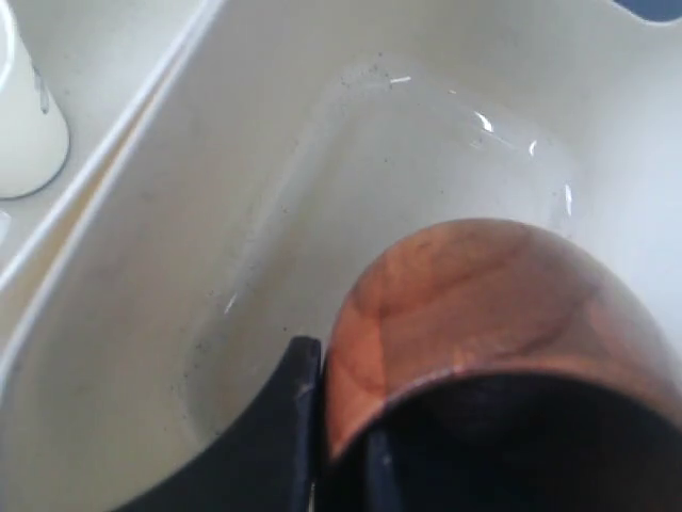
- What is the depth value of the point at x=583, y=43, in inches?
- Somewhere near 8.7 inches.
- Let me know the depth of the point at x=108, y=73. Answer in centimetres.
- Depth: 26.2 centimetres.
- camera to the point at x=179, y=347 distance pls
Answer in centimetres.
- Around 23.3 centimetres.
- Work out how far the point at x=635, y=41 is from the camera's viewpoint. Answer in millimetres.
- Its depth is about 209 millimetres.
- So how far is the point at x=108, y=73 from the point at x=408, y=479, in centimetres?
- Around 25.7 centimetres, point to point.
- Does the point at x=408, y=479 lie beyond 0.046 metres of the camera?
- Yes.
